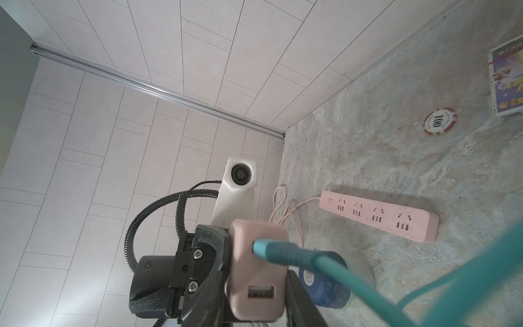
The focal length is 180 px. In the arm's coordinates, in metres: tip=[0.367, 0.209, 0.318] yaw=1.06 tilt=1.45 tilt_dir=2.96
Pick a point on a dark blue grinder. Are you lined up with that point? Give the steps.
Dark blue grinder: pixel (319, 291)
Going straight down, the gripper lands: right of the image
Offset right in the image ≈ -0.186 m
Offset up in the image ≈ 0.048 m
Image right, in the arm's axes = (cos(yaw), sin(yaw)) = (cos(1.06), sin(1.06)) = (0.489, 0.872)
Image up, in the arm's axes = (-sin(yaw), cos(yaw)) = (-0.872, 0.489)
Move = offset right × image right + offset up × image up = -0.186 × (0.489, 0.872) + 0.048 × (-0.872, 0.489) = (-0.133, -0.139) m
New position = tip + move = (0.367, 0.209) + (-0.133, -0.139) = (0.234, 0.070) m
Length of the move = √((-0.133)² + (-0.139)²) = 0.192 m
Lined up (within 0.02 m)? 0.192 ≥ 0.02, so no
